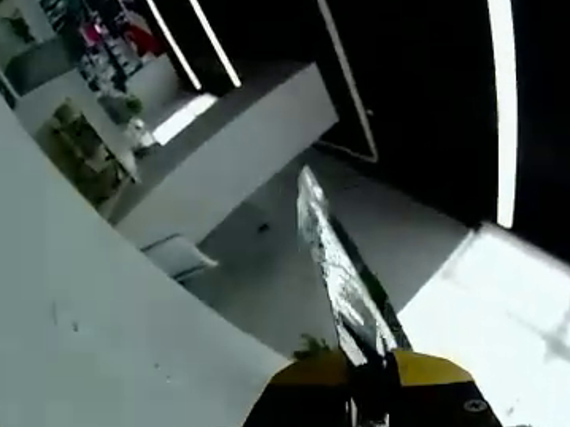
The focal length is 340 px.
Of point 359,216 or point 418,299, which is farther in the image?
point 359,216

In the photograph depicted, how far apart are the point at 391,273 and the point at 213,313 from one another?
5.739ft

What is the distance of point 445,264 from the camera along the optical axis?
246.4 centimetres

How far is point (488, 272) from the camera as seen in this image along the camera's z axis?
229.0cm

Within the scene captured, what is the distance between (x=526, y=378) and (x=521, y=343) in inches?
10.89

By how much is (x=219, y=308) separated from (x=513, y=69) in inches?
115.85

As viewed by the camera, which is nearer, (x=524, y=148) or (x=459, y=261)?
(x=524, y=148)

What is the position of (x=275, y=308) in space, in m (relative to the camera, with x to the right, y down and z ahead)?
(-0.100, 0.813, 2.821)

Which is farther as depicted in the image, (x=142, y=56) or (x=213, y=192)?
(x=142, y=56)

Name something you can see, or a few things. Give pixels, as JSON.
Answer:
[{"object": "white wall", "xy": [8, 278]}, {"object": "thin shiny strip", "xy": [342, 270]}]

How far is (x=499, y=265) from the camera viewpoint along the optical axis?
2.275m

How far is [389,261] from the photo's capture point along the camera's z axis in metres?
2.687

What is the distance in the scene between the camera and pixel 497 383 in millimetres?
1771

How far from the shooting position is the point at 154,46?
5.040 metres

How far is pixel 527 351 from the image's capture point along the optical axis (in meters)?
1.795

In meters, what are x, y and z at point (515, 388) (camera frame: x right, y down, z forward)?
(1.514, 1.251, 1.690)

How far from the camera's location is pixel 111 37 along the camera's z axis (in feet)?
12.465

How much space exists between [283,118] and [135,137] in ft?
8.062
